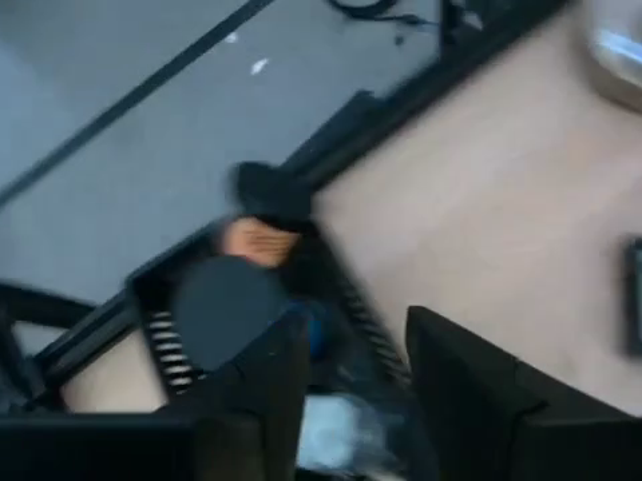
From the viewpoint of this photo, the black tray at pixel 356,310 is 207 mm away.
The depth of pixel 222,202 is 1231 mm.
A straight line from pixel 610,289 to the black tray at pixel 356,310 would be 136 mm long.
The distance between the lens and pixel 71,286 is 1267 mm.
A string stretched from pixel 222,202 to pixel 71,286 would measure 525 mm.
